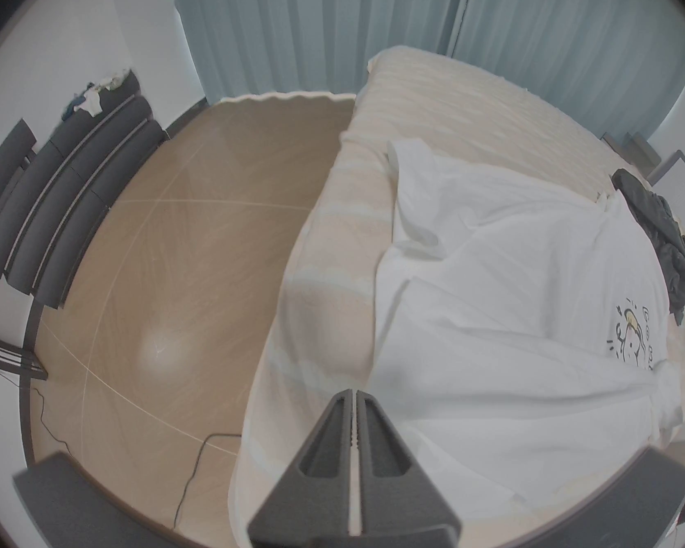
### Can you tell me whether the point at (339, 327) or the point at (322, 112) is closer to the camera?
A: the point at (322, 112)
B: the point at (339, 327)
B

### Can you tell me whether the point at (546, 263) or the point at (210, 334) is closer to the camera?
A: the point at (210, 334)
B: the point at (546, 263)
B

### Can you tell me whether the point at (283, 458) or the point at (327, 203) is closer to the camera?
A: the point at (327, 203)
B: the point at (283, 458)
B

### Taking 30 cm as the threshold, is the point at (229, 192) beyond it from the camera?
A: No
B: Yes
B

### What's the 3D distance the point at (546, 263) to the point at (283, 458)?
A: 30.5 cm
B: 57.9 cm
A

### How far are the point at (339, 327) and the point at (229, 192) from each other?
A: 41.1 cm
B: 88.0 cm
B

